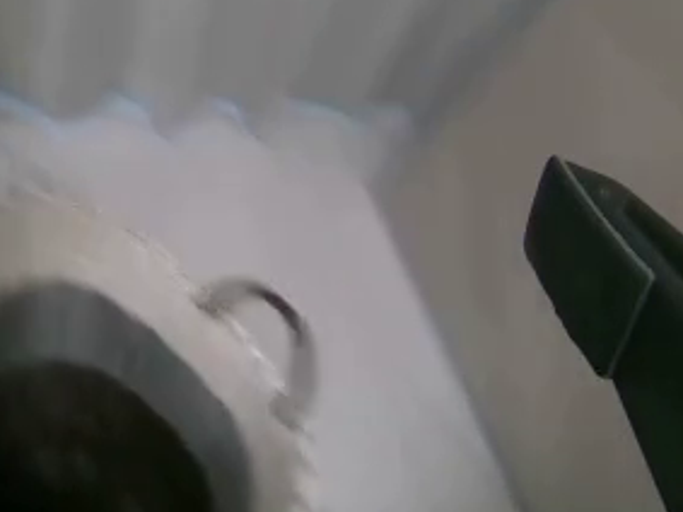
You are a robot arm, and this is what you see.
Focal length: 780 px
1. Need depth of the spot at pixel (203, 320) from the camera. Report lengths in inches. Reply in plain English.
The distance from the camera to the spot at pixel (203, 320) is 31.6 inches.
2. Need depth of the spot at pixel (510, 27) from the camera. Report lengths in inches. Reply in plain English.
The distance from the camera to the spot at pixel (510, 27) is 52.6 inches.
3. Need depth of the spot at pixel (203, 462) from the camera. Report lengths in inches. Reply in plain English.
The distance from the camera to the spot at pixel (203, 462) is 38.4 inches.
4. Need depth of the spot at pixel (170, 464) from the camera. Report lengths in inches. Reply in plain English.
The distance from the camera to the spot at pixel (170, 464) is 40.0 inches.
5. Need depth of the spot at pixel (317, 35) from the camera. Report lengths in inches. Reply in plain English.
The distance from the camera to the spot at pixel (317, 35) is 58.1 inches.
6. Need depth of the spot at pixel (435, 411) from the camera. Report lengths in inches. Reply in plain English.
The distance from the camera to the spot at pixel (435, 411) is 54.5 inches.
7. Need depth of the spot at pixel (34, 479) from the camera. Report lengths in inches. Reply in plain English.
In this image, the depth of the spot at pixel (34, 479) is roughly 40.8 inches.
